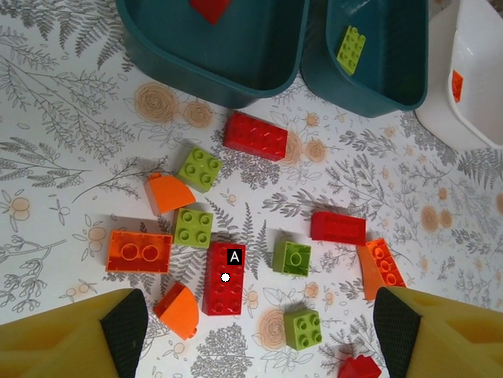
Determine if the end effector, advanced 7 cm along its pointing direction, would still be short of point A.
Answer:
Yep
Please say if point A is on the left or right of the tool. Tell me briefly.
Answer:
Easy: left.
